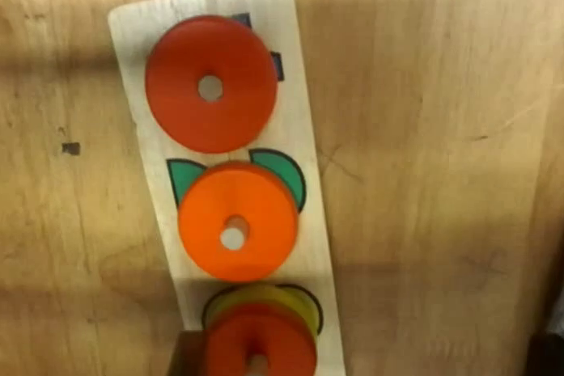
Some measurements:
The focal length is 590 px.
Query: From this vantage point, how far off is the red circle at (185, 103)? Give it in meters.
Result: 0.16 meters
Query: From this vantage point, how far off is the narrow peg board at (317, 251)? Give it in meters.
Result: 0.20 meters
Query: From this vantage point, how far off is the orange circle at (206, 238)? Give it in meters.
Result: 0.18 meters
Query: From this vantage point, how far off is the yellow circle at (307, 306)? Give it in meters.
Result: 0.19 meters
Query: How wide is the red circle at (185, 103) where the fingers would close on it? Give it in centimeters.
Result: 4 centimeters
